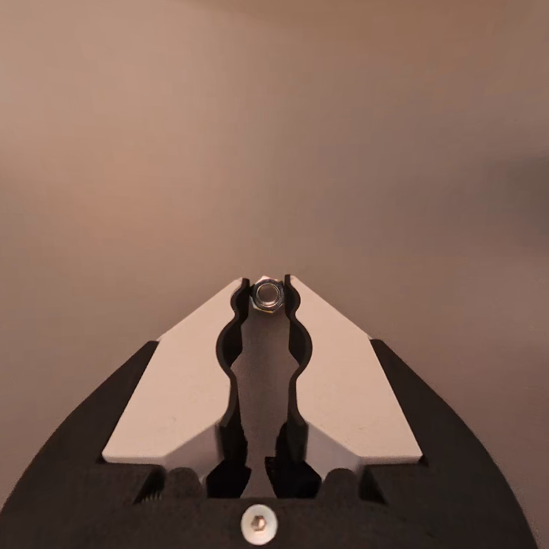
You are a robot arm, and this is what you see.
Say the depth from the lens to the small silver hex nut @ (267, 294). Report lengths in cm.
15.4
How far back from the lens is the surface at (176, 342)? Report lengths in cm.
9.3
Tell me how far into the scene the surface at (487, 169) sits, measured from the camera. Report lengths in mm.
173
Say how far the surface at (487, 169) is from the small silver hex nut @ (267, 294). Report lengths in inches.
5.2
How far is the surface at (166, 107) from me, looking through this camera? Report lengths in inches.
6.8
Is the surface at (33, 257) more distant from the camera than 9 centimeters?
yes
